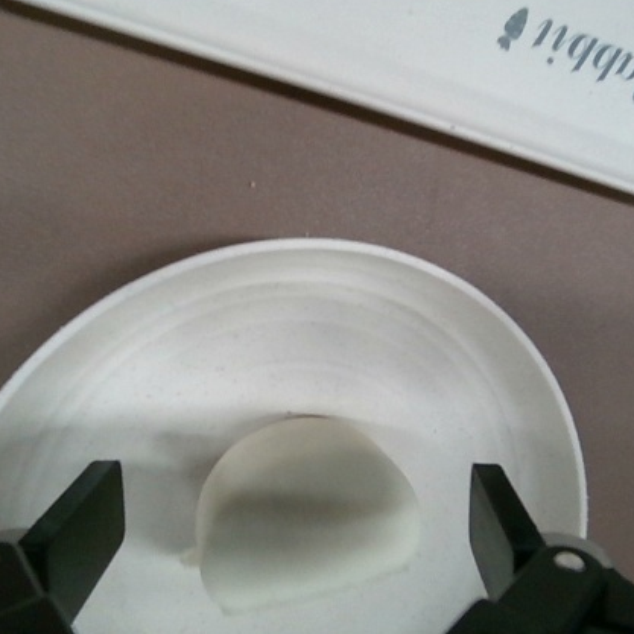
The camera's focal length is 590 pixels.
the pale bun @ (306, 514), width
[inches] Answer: Probably around 2.5 in.
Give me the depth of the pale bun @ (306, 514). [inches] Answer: Its depth is about 6.6 in.
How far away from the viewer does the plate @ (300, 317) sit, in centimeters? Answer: 18.2 cm from the camera.
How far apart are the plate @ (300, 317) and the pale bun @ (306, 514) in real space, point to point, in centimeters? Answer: Just about 5.7 cm.
